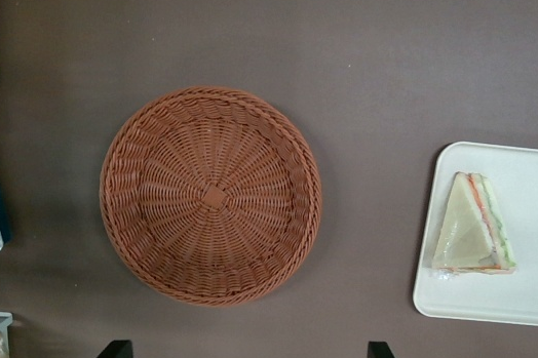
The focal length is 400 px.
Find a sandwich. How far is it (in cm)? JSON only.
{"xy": [472, 242], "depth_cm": 57.0}
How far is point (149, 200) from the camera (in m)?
0.569
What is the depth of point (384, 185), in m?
0.572
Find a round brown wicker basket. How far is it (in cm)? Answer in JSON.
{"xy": [210, 186], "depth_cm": 56.6}
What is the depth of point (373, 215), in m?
0.582
